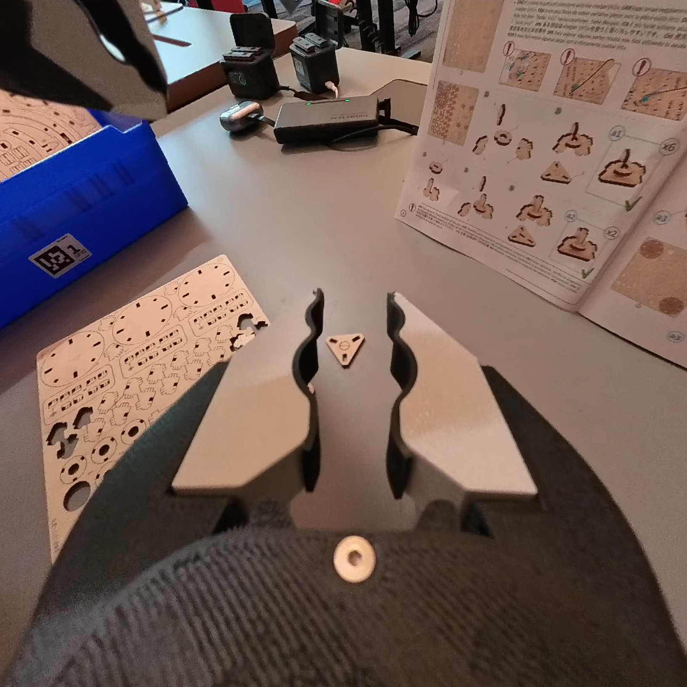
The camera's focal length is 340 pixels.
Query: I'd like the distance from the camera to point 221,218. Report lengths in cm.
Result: 37.2 cm
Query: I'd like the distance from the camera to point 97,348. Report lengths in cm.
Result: 29.8 cm
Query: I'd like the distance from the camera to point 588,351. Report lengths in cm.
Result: 22.0 cm
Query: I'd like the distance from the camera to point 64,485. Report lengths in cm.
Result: 23.8 cm
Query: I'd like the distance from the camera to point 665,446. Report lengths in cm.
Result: 18.4 cm
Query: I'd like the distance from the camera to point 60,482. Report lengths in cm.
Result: 24.0 cm
